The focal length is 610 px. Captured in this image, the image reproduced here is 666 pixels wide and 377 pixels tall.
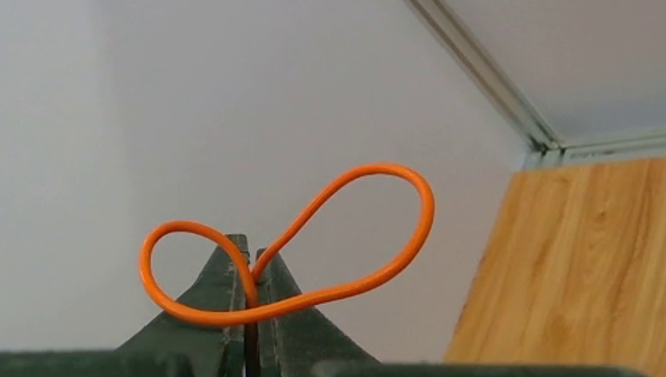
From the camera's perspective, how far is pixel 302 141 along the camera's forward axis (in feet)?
2.29

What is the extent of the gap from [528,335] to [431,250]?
152mm

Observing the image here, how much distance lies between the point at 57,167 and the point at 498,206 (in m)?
0.62

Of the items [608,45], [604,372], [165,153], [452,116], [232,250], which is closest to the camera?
[604,372]

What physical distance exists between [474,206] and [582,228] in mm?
139

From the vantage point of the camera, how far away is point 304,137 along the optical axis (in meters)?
0.70

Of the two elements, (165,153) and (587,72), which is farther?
(587,72)

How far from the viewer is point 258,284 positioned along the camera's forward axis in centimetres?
11.3

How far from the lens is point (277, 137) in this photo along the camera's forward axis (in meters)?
0.68

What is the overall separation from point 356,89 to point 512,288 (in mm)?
324

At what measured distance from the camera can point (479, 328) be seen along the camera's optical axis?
811mm

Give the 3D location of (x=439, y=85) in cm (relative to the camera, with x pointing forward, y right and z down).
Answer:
(85.2, 14.2, -14.1)

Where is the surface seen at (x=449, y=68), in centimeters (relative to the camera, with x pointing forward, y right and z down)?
(86.6, 15.7, -16.6)

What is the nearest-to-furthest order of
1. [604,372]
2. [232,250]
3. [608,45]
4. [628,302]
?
[604,372], [232,250], [628,302], [608,45]

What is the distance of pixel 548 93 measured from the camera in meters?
0.89

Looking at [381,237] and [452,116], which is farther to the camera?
[452,116]

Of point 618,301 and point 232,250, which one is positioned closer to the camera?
point 232,250

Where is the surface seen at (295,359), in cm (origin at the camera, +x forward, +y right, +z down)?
(7.9, -0.5, 2.2)

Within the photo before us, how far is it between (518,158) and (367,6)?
344mm

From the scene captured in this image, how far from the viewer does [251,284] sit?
0.11 meters

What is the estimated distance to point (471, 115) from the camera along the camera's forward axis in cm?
89.1

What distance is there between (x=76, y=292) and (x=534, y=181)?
2.118 ft

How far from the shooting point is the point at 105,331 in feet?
1.78
